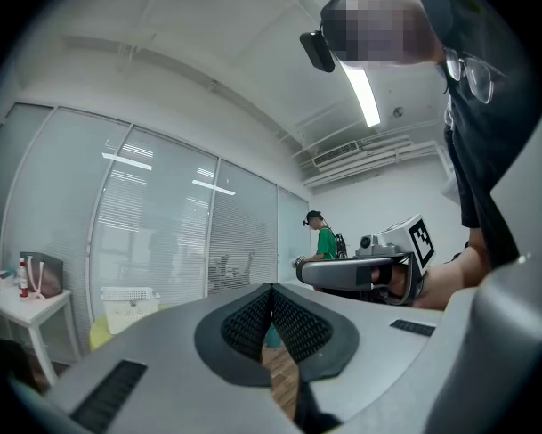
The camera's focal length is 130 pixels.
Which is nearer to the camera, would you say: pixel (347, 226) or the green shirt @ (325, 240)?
The green shirt @ (325, 240) is closer.
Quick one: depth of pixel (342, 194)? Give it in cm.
Its depth is about 273.7cm.
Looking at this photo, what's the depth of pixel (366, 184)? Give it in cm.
The camera is 244.8cm from pixel (366, 184).
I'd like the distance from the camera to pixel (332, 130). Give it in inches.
About 86.9in.
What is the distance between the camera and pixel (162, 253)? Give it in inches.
38.8in, roughly.
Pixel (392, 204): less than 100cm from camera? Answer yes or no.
no
